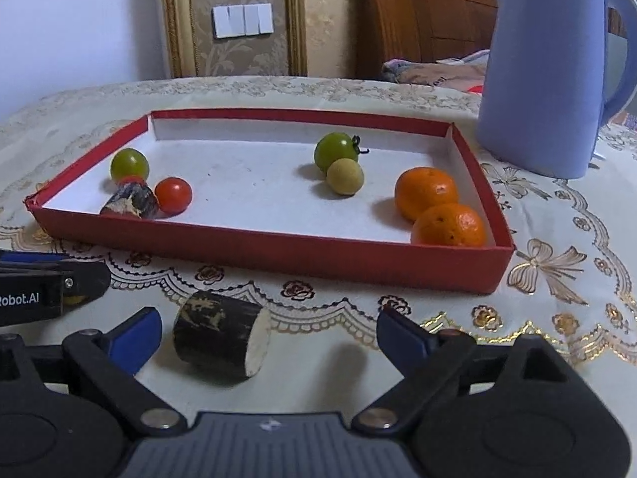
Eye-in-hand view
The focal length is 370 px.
With the photo rotated by two full turns, is the blue kettle to the right or left of the dark cylindrical chunk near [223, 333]?
right
If you crop this photo from the top edge downward, is the dark cylindrical chunk the last of the two to be cut away, compared with the small green fruit near [344, 176]?
yes
If this were one lens of a stereo pair, which would show the larger disparity between left and right images: the dark cylindrical chunk or the green tomato near [129, 163]?
the dark cylindrical chunk
Were the photo printed and hung upside down on a wall, which of the dark cylindrical chunk or the small green fruit near [344, 176] would be seen nearer the floor?
the small green fruit
With a depth crop keeping only points farther than some threshold, which of the green tomato near [129, 163] or the dark cylindrical chunk could be kept while the other is removed?
the green tomato
